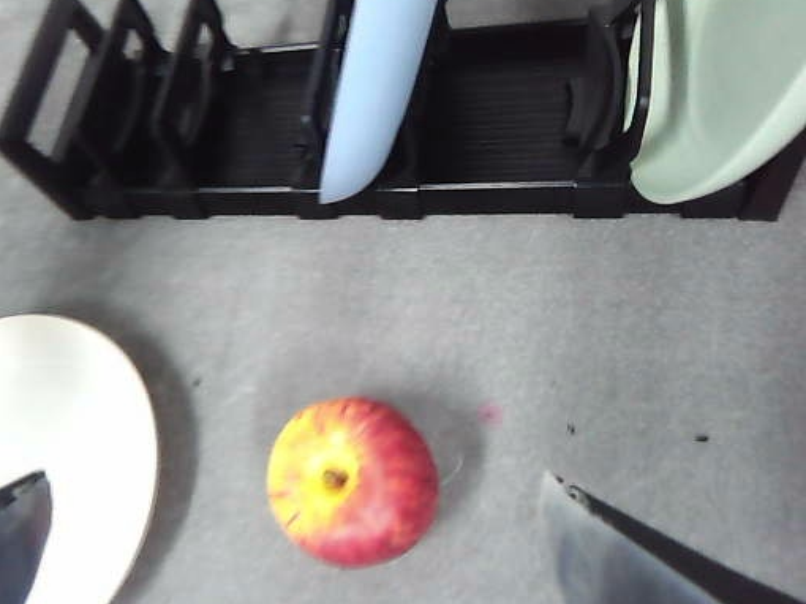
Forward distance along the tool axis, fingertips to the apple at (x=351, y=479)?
I'd say 13.6 centimetres.

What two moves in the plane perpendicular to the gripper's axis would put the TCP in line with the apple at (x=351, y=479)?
Move 1.6 centimetres right and 8.1 centimetres down.

